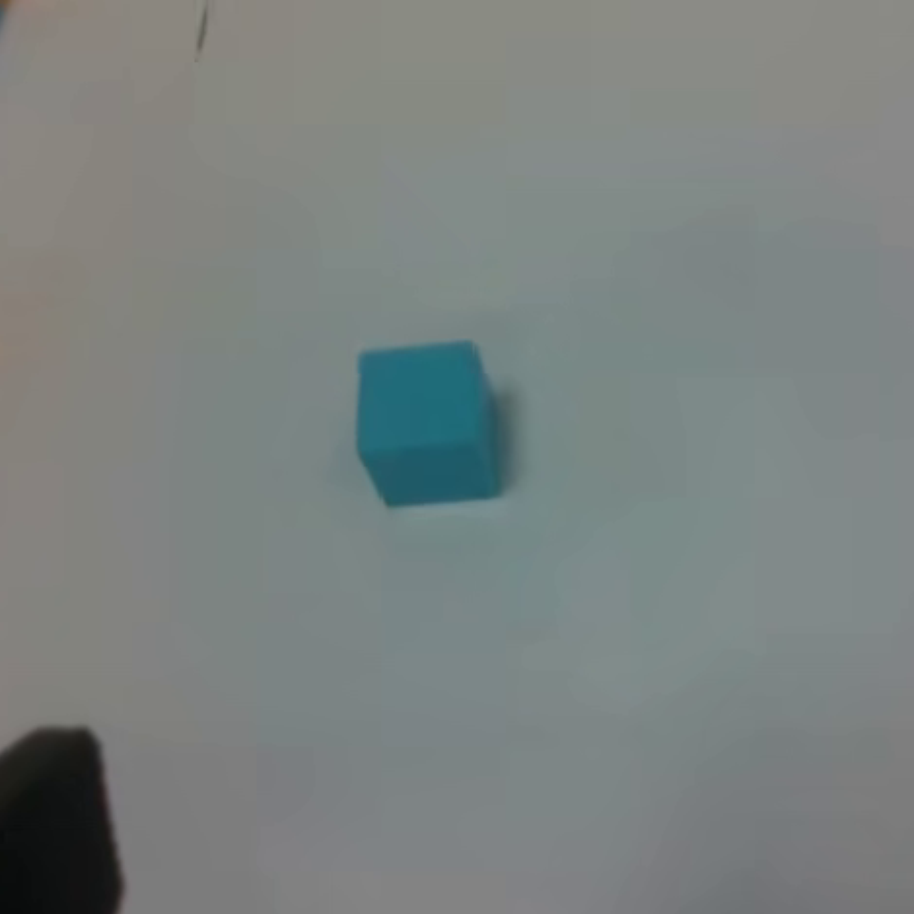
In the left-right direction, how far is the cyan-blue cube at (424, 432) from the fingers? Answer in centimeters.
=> left: 2.2cm
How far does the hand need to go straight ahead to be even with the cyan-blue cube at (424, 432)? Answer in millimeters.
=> 251mm
